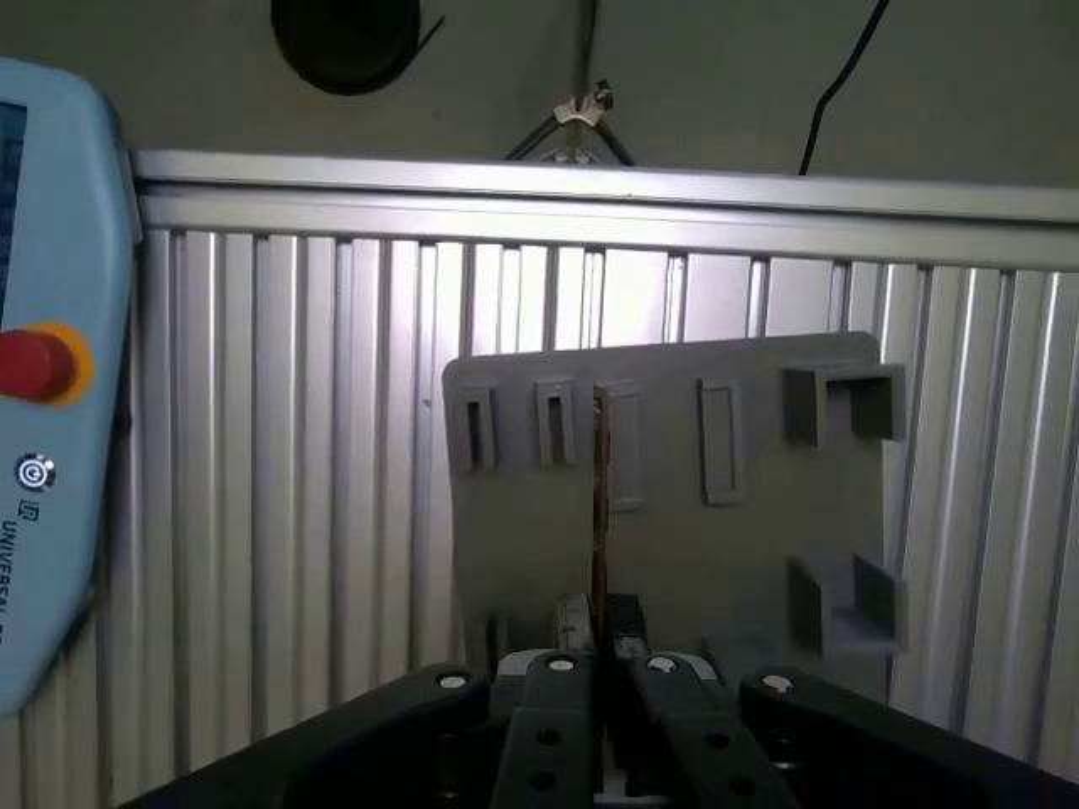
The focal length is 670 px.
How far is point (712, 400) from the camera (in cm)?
30.8
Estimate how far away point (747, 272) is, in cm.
31.6
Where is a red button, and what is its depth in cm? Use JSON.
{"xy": [36, 361], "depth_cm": 27.0}
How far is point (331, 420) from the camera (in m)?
0.322
